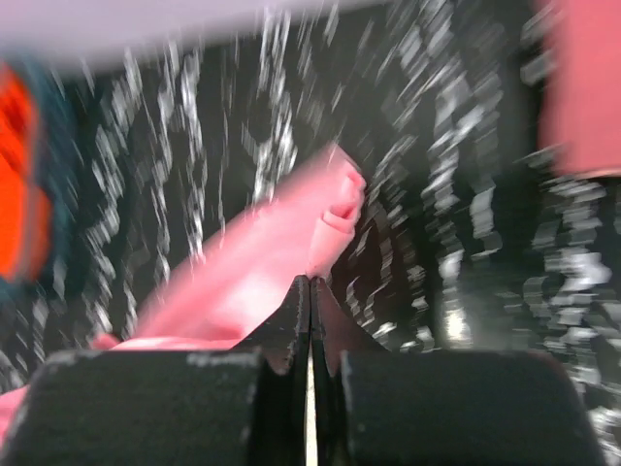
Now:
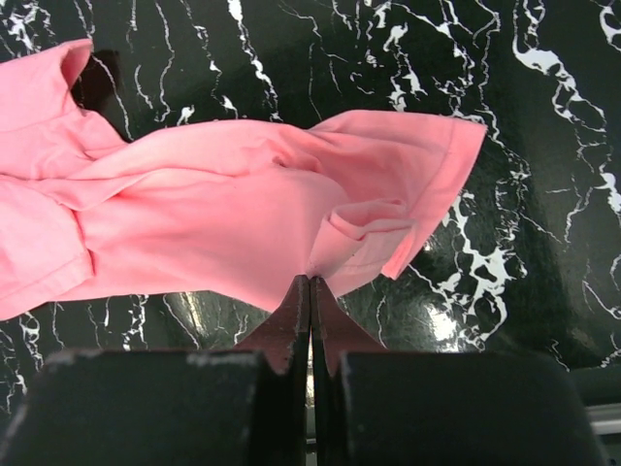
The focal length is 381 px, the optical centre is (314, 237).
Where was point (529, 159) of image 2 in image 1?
out of view
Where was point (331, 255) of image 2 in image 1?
moved
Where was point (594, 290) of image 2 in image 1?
out of view
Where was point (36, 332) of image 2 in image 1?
hidden
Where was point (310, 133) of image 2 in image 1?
hidden
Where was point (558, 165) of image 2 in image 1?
out of view
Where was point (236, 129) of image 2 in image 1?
hidden
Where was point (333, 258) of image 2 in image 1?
moved
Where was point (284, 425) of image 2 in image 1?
on the gripper
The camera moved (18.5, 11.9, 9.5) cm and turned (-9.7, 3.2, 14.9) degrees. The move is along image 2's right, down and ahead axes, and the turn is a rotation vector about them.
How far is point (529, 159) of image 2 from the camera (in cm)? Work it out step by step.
In image 1: out of view, so can't triangulate
Depth ≈ 27.7 cm
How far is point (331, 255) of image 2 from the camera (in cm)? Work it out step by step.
In image 1: it moved, so can't triangulate
Depth ≈ 15.5 cm
